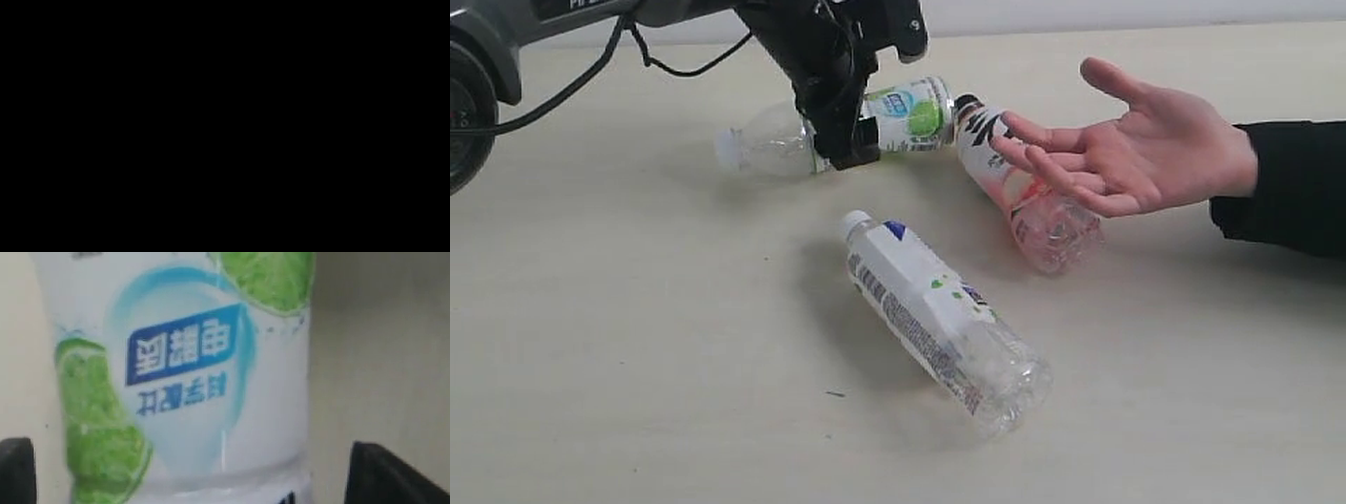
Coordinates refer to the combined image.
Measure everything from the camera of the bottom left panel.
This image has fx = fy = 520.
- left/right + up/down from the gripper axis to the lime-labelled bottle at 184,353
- left by 0.3 centimetres and up by 3.5 centimetres
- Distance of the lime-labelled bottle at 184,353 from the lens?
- 9.9 centimetres
